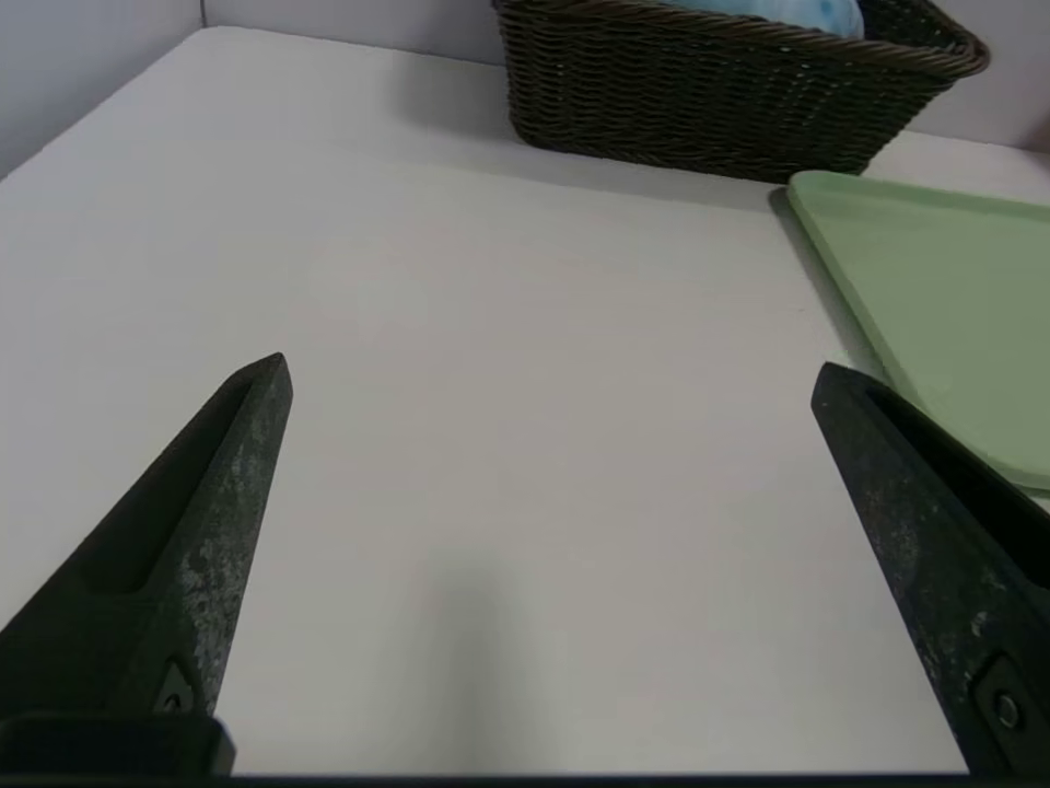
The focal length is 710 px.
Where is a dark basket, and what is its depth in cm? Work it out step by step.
Location: (655, 83)
Opposite edges: (509, 91), (943, 91)
Span in pixels = 943 - 509 = 434 px
Real span: about 25.1 cm
Depth = focal length * real span / span in pixels = 710 * 25.1 / 434 = 41.1 cm
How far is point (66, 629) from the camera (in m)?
0.068
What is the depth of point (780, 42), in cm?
37.6
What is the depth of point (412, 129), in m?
0.455
